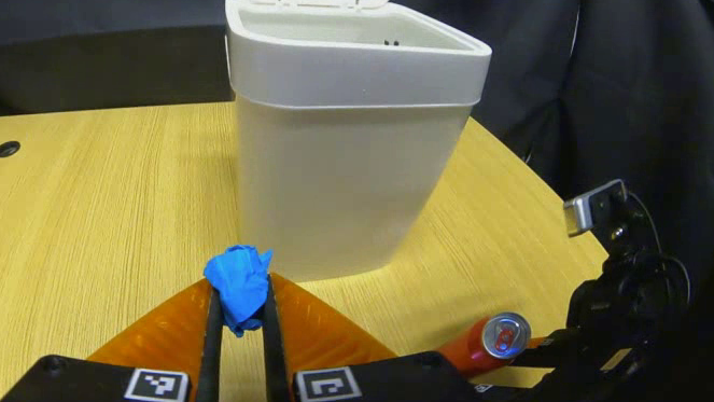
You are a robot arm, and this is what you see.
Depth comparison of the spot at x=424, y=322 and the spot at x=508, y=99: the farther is the spot at x=508, y=99.
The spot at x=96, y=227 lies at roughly 29.1 centimetres from the camera.
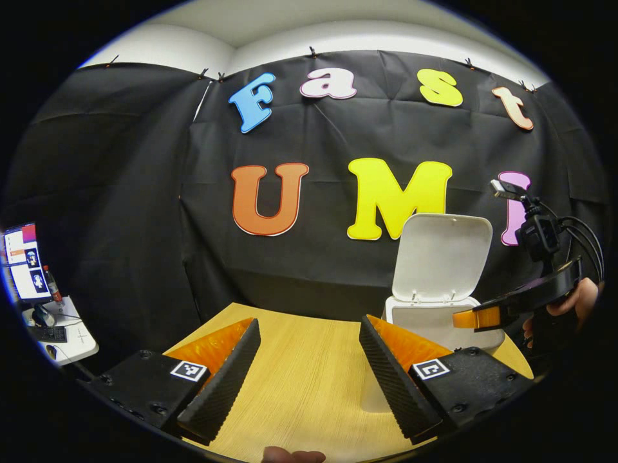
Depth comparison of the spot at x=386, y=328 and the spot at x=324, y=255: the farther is the spot at x=324, y=255.
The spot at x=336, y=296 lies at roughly 61.8 centimetres from the camera.
